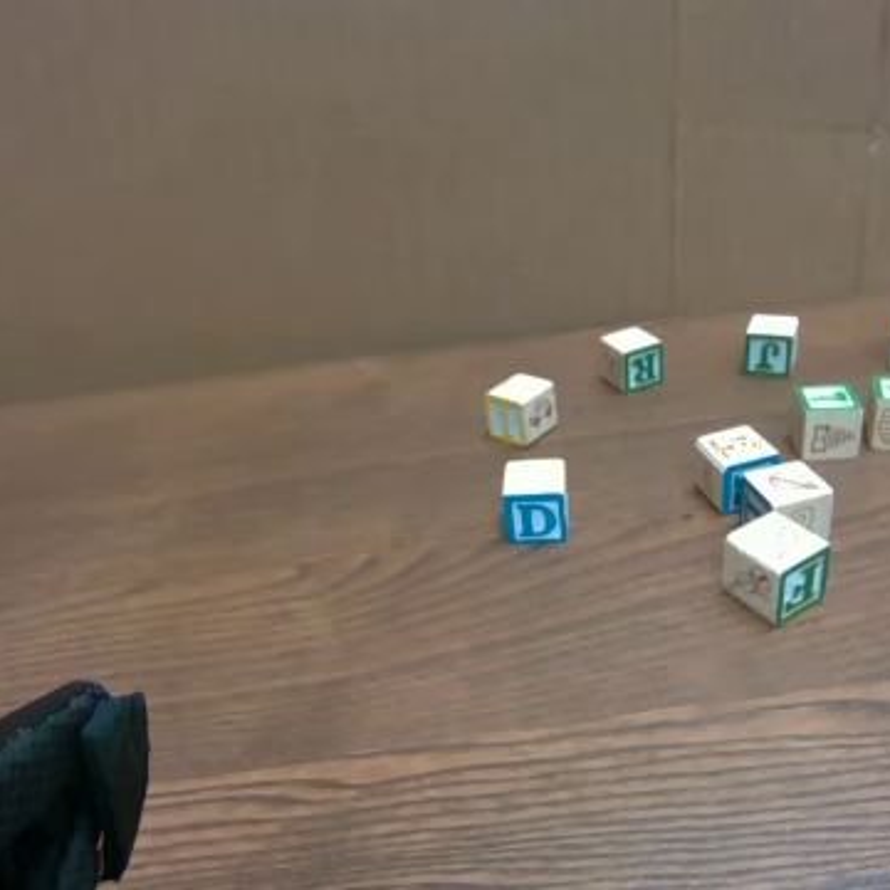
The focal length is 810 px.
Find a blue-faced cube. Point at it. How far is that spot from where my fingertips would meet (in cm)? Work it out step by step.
Where the fingertips would meet: pixel (503, 730), depth ≈ 9.5 cm
Blue-faced cube: pixel (535, 478), depth ≈ 38.7 cm
Forward = object depth - fingertip depth = 38.7 - 9.5 = 29.2 cm
Right of the fingertips ≈ 1.2 cm
Down from the fingertips ≈ -1.9 cm
Distance = √(forward² + right² + down²) = √(29.2² + 1.2² + (-1.9)²) = 29.3 cm
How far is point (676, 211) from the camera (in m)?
0.592
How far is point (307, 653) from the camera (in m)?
0.345
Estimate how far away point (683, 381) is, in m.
0.523
